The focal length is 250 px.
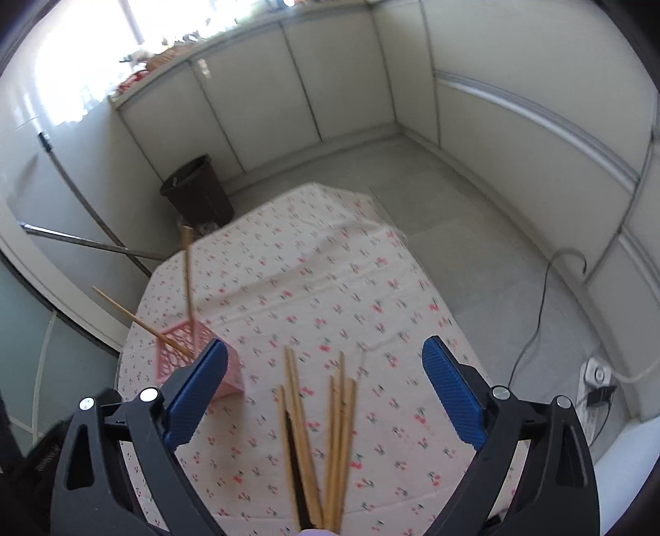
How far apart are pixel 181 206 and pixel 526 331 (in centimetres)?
121.8

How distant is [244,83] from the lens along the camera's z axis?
814 millimetres

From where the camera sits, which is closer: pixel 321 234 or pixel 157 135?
pixel 321 234

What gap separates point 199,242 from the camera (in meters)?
0.540

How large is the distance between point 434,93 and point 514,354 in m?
0.855

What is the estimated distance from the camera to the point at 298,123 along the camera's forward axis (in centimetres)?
102.1

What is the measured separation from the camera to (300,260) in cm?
40.7

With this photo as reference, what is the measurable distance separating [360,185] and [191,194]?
0.664m

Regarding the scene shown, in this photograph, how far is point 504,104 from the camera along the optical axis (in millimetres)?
429

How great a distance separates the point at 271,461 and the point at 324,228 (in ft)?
1.213

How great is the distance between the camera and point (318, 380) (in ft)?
0.942

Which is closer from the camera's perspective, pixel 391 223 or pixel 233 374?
pixel 233 374

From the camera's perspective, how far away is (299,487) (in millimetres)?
203

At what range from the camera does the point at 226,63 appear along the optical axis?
0.722m

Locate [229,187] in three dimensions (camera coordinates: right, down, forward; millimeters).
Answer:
(-504, -405, 1166)

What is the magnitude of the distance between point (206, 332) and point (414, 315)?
0.261 meters

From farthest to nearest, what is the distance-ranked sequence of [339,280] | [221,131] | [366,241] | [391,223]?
[221,131] → [391,223] → [366,241] → [339,280]

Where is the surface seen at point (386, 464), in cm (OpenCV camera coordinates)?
(6.1, 20.7, 20.5)

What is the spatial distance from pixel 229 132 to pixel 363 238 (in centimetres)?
92.5

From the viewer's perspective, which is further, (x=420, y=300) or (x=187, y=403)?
(x=420, y=300)

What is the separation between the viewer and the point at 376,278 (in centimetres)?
36.1

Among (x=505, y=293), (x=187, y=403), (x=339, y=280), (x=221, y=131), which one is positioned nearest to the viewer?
(x=187, y=403)

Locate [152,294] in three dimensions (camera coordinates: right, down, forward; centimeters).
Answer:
(-40.9, 5.9, 48.3)
